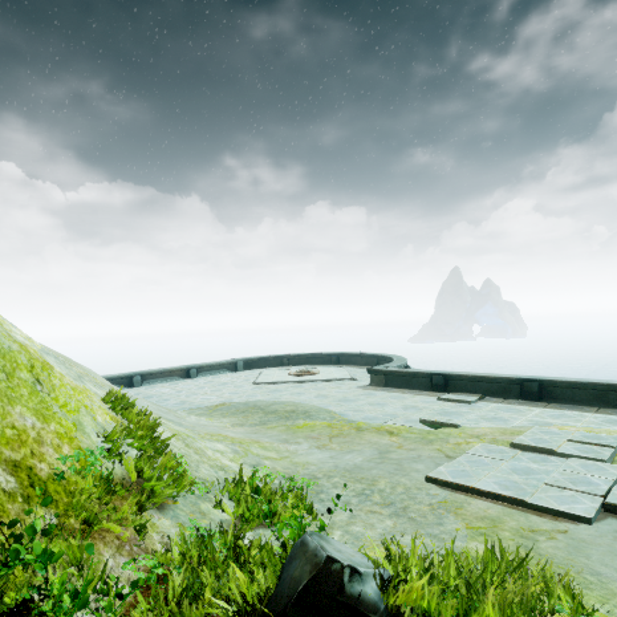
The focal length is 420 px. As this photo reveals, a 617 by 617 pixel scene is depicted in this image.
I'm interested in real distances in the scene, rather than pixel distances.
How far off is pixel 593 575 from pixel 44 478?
5839 millimetres

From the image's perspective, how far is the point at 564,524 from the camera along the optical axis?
219 inches

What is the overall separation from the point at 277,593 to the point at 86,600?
57.2 inches

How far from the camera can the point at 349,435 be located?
10.2 metres

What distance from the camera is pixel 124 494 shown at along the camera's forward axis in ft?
14.7

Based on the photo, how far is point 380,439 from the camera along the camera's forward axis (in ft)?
32.2

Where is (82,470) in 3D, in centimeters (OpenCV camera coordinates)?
(-245, 178, 439)

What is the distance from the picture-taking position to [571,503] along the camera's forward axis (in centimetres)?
591

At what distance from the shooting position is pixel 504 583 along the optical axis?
2.79m

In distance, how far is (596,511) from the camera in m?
5.66

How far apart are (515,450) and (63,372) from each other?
8.15 m

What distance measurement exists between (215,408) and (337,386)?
24.4 feet

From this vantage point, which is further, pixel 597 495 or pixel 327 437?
pixel 327 437

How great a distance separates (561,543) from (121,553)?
515cm

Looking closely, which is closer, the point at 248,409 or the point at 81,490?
the point at 81,490

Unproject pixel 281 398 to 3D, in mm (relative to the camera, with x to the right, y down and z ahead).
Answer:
(-1209, 4148, 18556)

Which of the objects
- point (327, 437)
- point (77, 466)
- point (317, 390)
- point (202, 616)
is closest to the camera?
point (202, 616)

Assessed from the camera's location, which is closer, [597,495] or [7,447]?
[7,447]

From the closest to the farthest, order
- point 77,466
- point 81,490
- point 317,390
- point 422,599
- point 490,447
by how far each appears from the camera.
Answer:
1. point 422,599
2. point 81,490
3. point 77,466
4. point 490,447
5. point 317,390

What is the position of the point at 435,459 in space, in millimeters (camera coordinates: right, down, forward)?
(2507, 3052, 8237)

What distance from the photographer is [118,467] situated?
4910 millimetres

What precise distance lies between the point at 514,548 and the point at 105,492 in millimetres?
4745

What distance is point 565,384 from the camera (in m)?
15.1
